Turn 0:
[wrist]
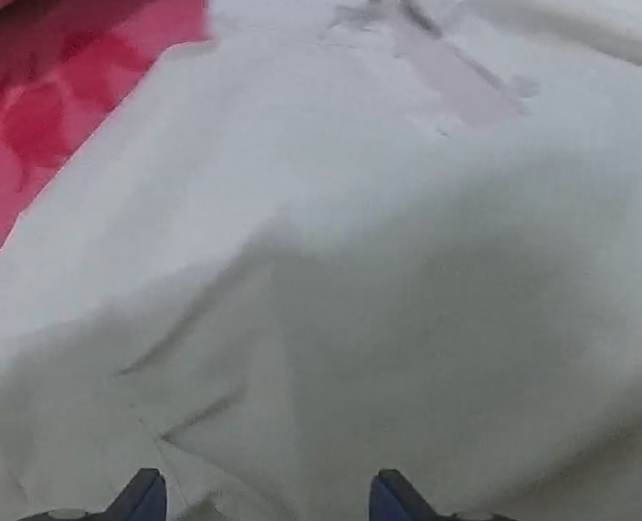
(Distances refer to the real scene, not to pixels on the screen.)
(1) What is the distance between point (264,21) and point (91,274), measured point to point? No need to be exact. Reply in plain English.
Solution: They're about 148 millimetres apart.
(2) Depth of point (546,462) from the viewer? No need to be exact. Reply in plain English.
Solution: Maybe 184 millimetres.
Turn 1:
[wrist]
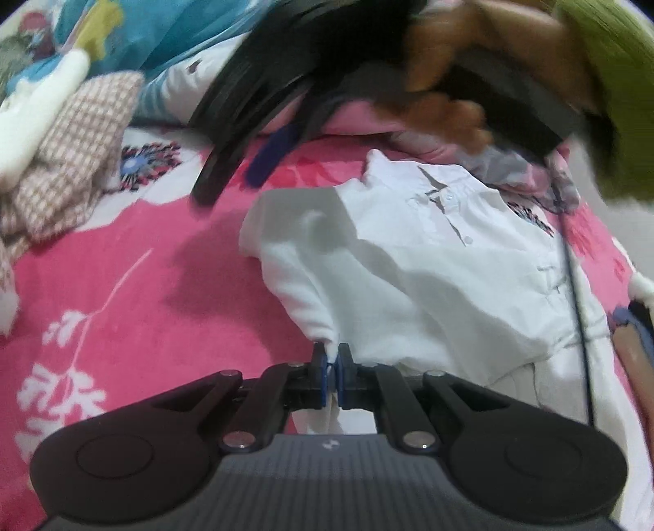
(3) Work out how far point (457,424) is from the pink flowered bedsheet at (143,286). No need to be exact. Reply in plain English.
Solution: Somewhere around 215 millimetres.
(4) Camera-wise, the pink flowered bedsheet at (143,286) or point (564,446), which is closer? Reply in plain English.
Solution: Point (564,446) is closer to the camera.
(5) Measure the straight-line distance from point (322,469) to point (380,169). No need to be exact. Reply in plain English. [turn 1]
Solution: It's about 365 millimetres.
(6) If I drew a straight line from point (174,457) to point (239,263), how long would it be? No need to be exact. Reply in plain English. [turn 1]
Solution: That's roughly 192 millimetres.
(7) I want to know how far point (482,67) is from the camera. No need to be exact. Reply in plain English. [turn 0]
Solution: 284 millimetres.
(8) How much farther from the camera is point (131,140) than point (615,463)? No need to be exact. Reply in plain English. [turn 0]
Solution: Around 87 millimetres, I think.
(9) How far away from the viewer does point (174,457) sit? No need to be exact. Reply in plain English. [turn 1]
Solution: 49 millimetres, roughly.
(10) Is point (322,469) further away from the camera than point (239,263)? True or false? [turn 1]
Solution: false
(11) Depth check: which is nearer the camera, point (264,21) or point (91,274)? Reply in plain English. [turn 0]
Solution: That's point (91,274).
